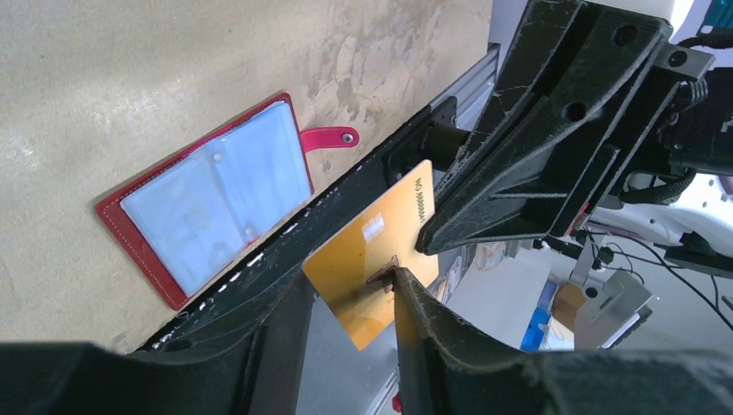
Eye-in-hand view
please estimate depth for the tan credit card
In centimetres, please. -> 12.9 centimeters
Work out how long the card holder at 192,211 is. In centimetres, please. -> 15.4 centimeters
